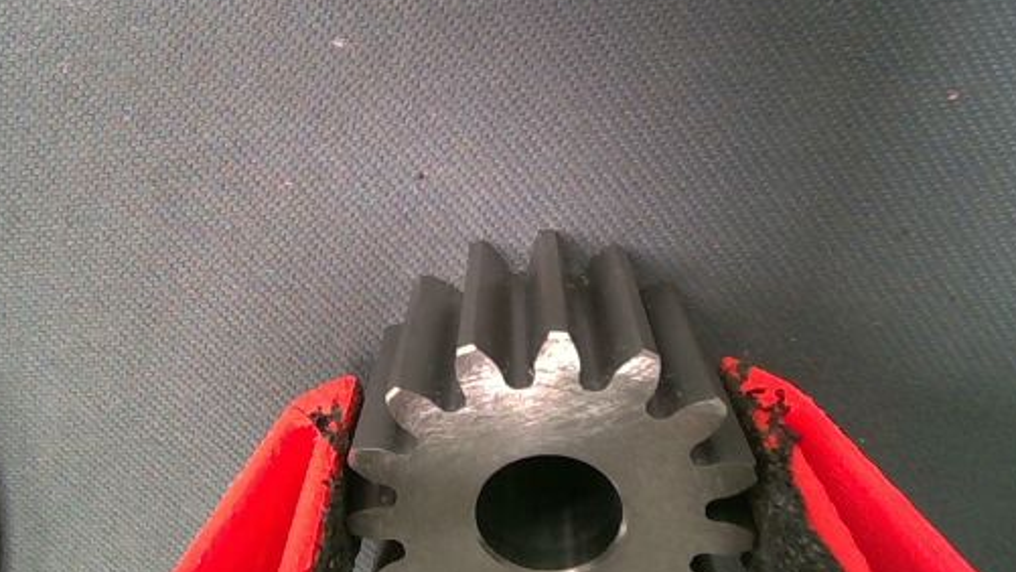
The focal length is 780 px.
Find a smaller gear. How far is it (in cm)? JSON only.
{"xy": [546, 489], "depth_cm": 8.6}
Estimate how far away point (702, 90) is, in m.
0.085
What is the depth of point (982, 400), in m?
0.096
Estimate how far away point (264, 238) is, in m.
0.093
